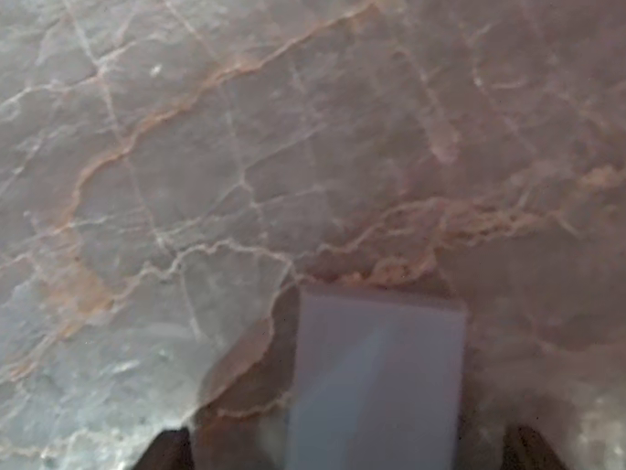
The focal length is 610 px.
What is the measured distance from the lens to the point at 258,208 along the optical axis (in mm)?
104

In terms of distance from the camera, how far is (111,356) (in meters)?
0.111

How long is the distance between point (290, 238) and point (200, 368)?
25 mm

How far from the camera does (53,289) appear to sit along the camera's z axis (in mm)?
111

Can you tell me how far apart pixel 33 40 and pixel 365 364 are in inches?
2.97

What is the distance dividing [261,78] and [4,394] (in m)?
0.067

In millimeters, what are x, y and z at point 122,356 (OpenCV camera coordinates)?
(-32, 18, 111)

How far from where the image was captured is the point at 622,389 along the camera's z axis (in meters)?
0.099

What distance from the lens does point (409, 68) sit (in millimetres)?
97

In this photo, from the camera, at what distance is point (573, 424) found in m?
0.101

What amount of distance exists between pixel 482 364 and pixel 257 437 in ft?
0.127

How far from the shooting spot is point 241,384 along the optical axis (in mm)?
108

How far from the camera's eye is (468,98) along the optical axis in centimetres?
9.6

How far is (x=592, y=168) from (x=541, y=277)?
0.059ft

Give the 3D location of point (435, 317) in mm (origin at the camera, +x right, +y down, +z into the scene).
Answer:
(18, 11, 93)

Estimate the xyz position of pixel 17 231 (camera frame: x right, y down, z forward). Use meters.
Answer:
(-0.051, -0.002, 0.111)

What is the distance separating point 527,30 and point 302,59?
0.037m

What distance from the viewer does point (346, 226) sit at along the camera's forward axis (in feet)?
0.335
